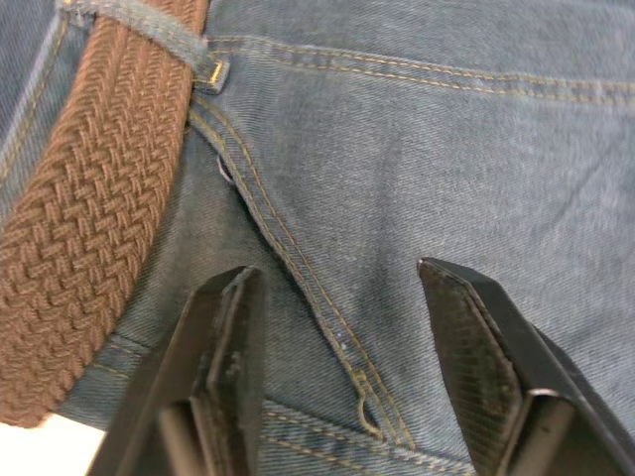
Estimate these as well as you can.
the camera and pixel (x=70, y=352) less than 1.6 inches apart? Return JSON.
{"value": false}
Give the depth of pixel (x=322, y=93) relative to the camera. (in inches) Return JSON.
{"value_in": 5.6}
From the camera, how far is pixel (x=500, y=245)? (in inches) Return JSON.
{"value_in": 5.1}
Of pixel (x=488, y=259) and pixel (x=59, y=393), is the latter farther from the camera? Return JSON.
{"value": false}
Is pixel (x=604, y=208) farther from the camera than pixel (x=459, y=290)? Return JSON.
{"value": true}
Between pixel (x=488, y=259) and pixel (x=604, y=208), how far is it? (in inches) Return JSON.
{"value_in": 1.9}
